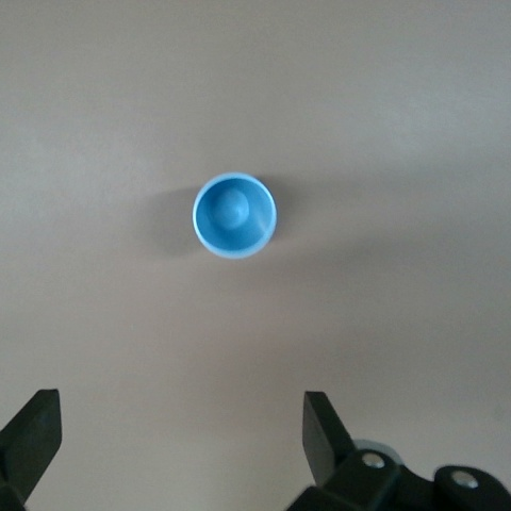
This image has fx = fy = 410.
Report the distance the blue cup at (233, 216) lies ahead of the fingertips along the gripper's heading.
Roughly 33.1 cm
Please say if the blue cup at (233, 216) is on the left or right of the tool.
Right
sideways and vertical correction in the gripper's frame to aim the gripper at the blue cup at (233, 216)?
Right by 4.0 cm, up by 8.5 cm
